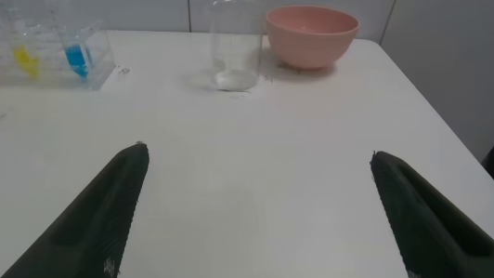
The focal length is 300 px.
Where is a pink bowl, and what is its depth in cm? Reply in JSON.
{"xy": [304, 46], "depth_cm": 44.6}
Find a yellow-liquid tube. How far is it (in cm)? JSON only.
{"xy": [27, 61], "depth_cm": 42.2}
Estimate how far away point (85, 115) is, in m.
0.394
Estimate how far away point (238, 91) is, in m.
0.450
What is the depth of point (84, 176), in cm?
31.1
